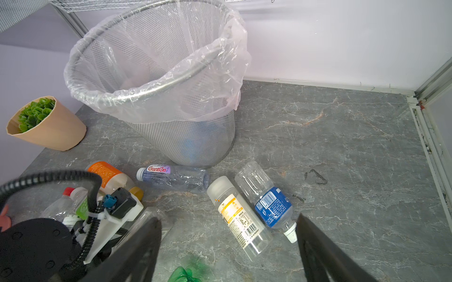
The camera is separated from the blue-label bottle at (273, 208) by 30.2 centimeters.
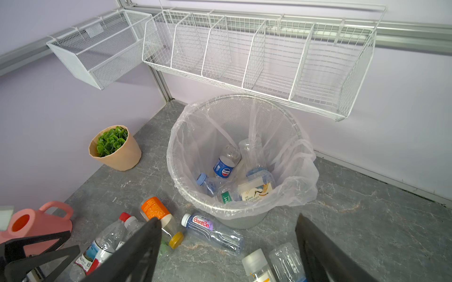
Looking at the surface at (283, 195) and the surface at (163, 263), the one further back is the surface at (163, 263).
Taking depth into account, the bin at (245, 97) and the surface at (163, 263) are 47.8 centimeters apart.
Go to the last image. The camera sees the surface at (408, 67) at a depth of 33.1 centimeters.
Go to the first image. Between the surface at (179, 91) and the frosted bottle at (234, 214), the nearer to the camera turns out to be the surface at (179, 91).
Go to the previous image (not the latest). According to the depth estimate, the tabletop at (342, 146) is 40.6 centimeters from the camera.
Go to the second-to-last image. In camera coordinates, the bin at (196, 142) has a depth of 31.0 centimeters.
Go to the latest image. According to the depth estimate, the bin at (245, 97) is 39.0 centimeters from the camera.
